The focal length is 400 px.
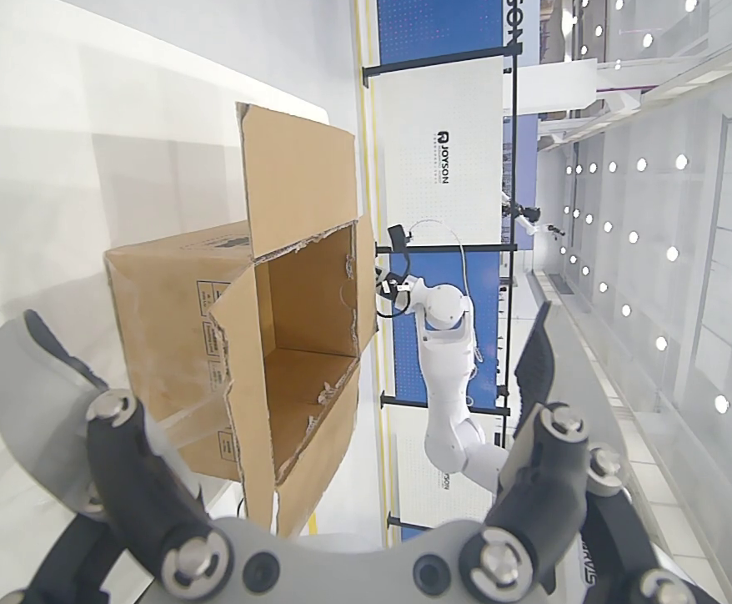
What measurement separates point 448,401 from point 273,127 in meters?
0.630

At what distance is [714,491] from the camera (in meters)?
4.741

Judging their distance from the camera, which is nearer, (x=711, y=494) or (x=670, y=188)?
(x=711, y=494)

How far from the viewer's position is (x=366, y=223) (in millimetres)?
639

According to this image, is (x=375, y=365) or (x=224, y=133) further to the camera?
(x=375, y=365)

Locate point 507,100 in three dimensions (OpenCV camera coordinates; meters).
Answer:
(1.074, -1.528, 2.995)

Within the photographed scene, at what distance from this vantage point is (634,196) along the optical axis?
20.548 feet

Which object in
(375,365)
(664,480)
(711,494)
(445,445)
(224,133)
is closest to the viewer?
(224,133)

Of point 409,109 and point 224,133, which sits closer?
point 224,133

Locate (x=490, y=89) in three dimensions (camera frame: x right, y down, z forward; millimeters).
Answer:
(918, -1559, 2894)

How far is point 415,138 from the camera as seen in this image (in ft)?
10.356

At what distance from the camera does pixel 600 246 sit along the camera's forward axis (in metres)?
6.882

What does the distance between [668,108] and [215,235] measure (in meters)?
7.003

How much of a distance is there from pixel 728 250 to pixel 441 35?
4374mm

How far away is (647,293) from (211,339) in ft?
23.648

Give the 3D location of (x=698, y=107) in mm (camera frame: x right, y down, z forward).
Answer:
(4216, -2460, 4899)

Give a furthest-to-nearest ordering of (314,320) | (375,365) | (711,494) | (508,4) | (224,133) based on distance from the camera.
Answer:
(711,494) → (375,365) → (508,4) → (314,320) → (224,133)

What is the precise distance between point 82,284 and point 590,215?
7.798m

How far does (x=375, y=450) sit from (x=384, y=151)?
108.07 inches

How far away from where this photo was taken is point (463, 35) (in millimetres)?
2839

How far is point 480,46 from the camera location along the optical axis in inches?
111.26

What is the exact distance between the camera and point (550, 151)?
268.32 inches

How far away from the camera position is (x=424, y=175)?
3213 millimetres
